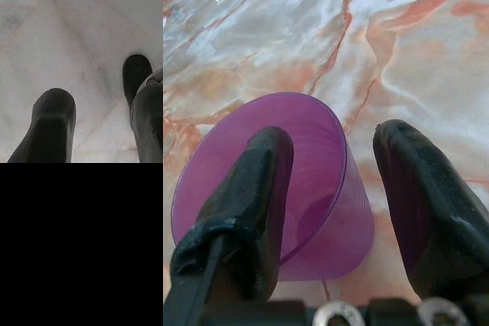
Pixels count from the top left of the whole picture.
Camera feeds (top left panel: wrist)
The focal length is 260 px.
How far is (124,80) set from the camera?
58.6cm

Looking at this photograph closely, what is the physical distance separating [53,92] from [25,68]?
0.533 meters

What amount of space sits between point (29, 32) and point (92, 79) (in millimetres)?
181

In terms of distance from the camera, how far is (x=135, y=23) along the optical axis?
0.577 metres

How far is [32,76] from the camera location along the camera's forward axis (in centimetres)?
61.6

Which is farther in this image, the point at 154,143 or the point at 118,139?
the point at 118,139

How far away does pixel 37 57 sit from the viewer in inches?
23.99

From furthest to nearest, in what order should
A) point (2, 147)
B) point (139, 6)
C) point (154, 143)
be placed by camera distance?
point (2, 147) → point (139, 6) → point (154, 143)

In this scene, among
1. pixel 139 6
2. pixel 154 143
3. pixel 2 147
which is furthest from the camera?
pixel 2 147

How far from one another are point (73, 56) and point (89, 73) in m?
0.056

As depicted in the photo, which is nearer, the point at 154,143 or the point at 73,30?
the point at 154,143

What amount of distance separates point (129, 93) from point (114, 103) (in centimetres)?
4.3

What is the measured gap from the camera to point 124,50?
1.922 ft

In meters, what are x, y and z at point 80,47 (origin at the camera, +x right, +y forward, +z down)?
(-0.001, 0.596, -0.077)

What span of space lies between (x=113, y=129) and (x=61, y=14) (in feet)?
0.959

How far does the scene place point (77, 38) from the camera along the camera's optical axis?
0.594 meters

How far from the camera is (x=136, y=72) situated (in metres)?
0.571

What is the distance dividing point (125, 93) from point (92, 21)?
0.180m

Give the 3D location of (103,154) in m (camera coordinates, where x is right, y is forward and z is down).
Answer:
(0.052, 0.616, 0.175)

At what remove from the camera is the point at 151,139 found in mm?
74

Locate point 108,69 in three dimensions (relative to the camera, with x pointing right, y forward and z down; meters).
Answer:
(0.061, 0.594, -0.027)

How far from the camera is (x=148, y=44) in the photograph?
22.77 inches

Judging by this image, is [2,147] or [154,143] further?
[2,147]
